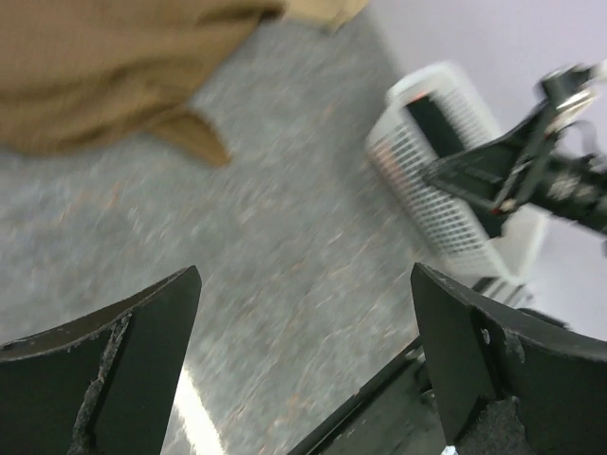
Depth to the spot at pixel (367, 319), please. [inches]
19.1 inches

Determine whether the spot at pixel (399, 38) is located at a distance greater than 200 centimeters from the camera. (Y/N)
N

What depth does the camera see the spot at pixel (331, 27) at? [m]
0.665 meters

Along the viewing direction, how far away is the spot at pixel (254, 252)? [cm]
42.3 centimeters

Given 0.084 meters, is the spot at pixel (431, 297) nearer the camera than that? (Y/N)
N

